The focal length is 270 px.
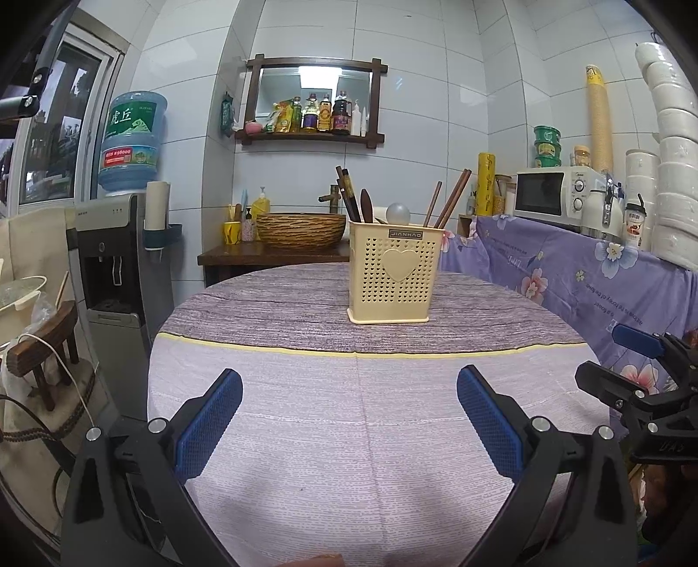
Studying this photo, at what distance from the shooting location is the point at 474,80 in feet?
3.889

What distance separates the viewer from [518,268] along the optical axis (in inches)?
37.20

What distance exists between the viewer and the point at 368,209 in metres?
0.361

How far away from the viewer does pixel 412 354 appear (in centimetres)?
33.9

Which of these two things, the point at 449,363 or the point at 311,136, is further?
the point at 311,136

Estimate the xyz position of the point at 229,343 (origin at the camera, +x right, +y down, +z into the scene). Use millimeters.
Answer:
(-162, 68, 332)

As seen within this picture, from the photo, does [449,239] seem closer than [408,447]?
No

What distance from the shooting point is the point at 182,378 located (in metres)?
0.243

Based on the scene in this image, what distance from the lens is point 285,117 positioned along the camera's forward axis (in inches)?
43.51

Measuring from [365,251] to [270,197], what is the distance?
111.4cm

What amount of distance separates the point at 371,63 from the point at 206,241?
1287 millimetres

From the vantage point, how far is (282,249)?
102.2cm

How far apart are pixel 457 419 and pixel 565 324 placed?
0.420 meters

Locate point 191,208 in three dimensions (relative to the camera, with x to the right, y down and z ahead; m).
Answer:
(-0.634, -0.337, 0.899)

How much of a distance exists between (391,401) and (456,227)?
1469 mm

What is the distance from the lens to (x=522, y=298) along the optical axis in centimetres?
57.6

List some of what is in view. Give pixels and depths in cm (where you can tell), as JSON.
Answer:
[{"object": "floral cover", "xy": [589, 271]}, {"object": "metal spoon", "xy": [398, 214], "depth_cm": 37.9}, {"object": "wooden stool", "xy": [39, 349]}, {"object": "cream perforated utensil holder", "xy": [395, 273], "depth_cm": 39.8}, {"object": "microwave", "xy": [554, 194], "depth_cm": 80.9}, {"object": "water dispenser", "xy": [118, 244]}]

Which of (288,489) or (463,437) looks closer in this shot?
(288,489)
